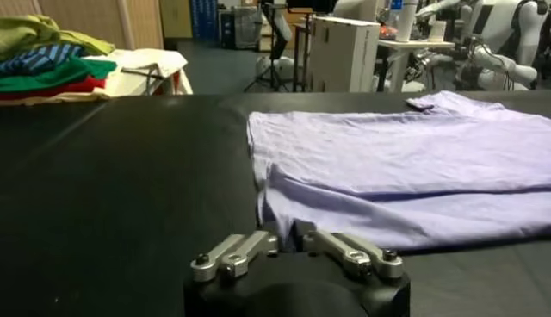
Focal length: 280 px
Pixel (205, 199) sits 287 mm from the camera.
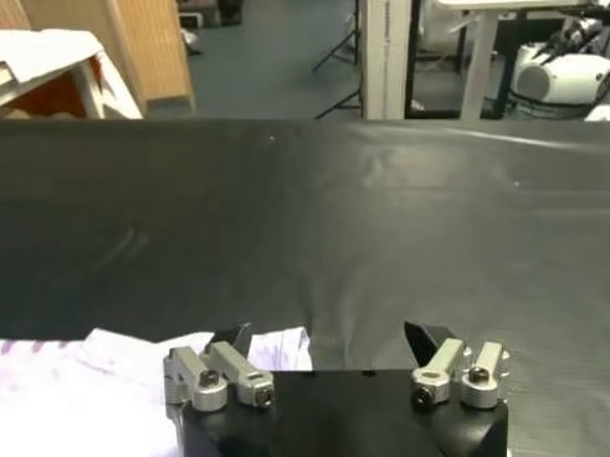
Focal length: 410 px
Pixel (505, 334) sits 272 mm from the camera.
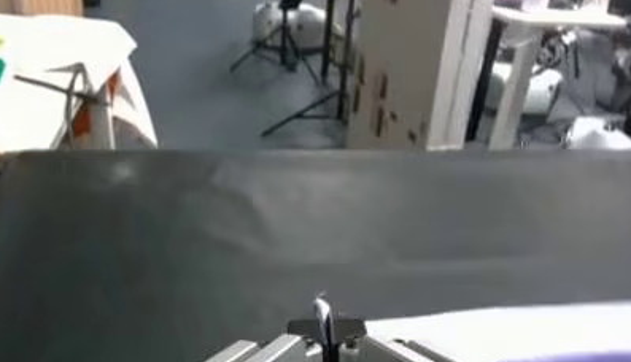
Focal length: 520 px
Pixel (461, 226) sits 483 mm from the camera.
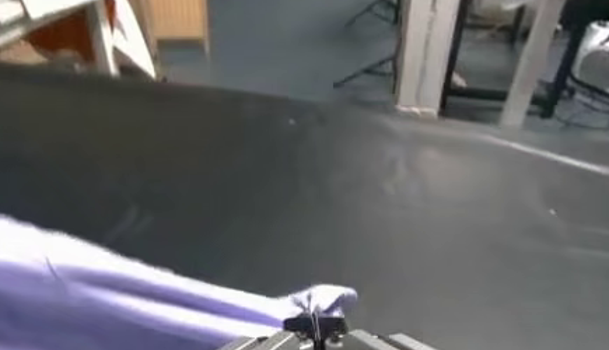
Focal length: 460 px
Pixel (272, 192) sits 437 mm from the camera.
